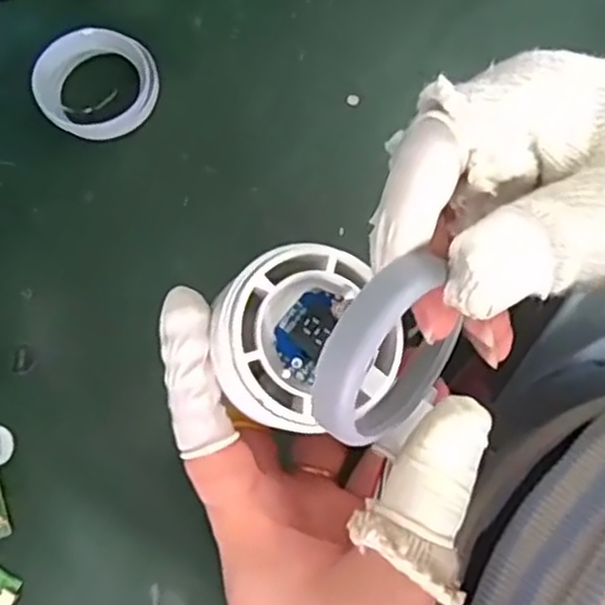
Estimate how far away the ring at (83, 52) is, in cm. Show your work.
Edge pixels: (31, 84), (159, 84)
Real size ≈ 6.7 cm
Size in the image = 159 − 31 = 128 px
Focal length ≈ 730 px
Distance from the camera = focal length × real size ÷ size in the image = 730 × 6.7 ÷ 128 = 38.2 cm
